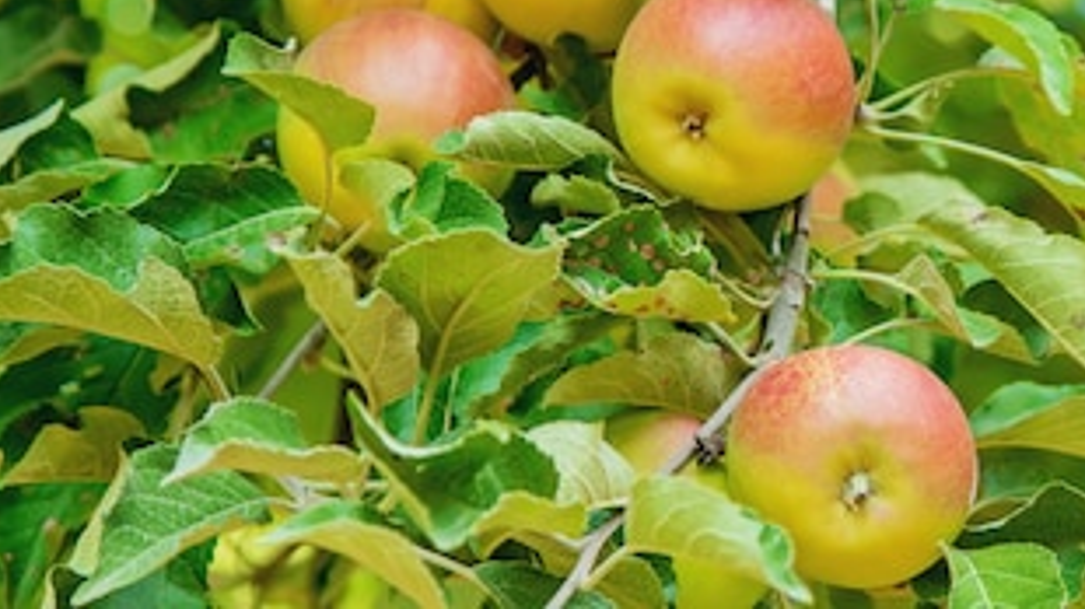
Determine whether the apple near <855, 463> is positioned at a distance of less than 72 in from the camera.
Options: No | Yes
Yes
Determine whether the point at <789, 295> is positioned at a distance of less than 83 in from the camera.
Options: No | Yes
Yes
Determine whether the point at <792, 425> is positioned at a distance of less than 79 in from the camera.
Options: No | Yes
Yes
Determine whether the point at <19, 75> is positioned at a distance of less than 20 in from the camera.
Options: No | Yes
No
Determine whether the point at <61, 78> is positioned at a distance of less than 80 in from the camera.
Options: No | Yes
Yes
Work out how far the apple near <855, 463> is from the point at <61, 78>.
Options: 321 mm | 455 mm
455 mm
